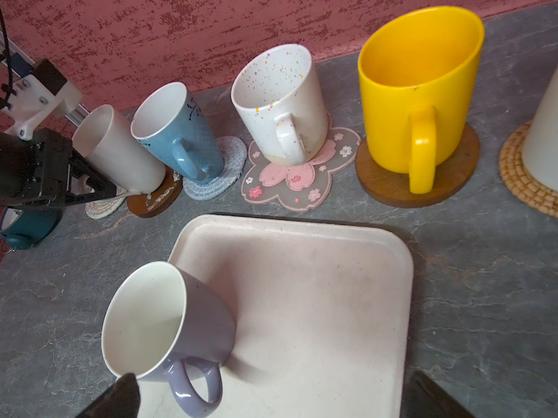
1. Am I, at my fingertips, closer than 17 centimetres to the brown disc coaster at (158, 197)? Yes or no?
no
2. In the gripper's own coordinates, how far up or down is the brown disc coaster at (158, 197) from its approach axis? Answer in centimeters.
down by 4.6 centimetres
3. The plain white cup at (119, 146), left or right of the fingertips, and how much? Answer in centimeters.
left by 18.6 centimetres
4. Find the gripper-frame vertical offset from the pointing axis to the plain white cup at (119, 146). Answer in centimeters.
up by 3.1 centimetres
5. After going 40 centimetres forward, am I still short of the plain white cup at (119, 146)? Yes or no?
no
